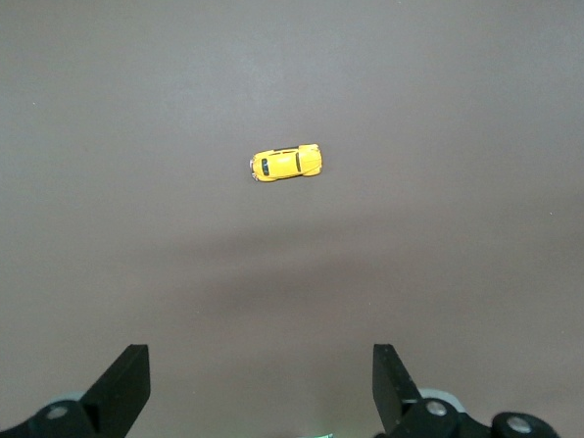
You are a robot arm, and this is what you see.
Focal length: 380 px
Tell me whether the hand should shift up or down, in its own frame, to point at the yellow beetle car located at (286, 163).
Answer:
Up.
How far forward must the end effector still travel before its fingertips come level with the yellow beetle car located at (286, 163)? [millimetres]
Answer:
Approx. 414 millimetres.
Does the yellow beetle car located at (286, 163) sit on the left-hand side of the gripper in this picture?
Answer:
no
